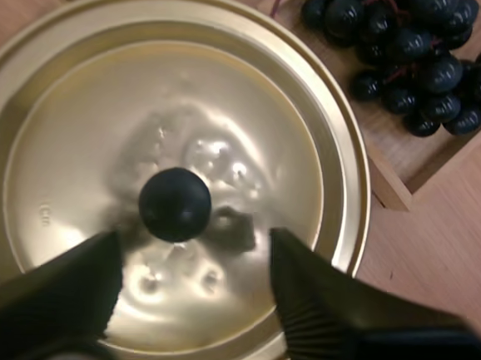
To bring the lid located at (137, 82) to the horizontal middle of the image, push it to the right.
Vertical direction in the photo, the lid located at (137, 82) to the black knob located at (174, 199): down.
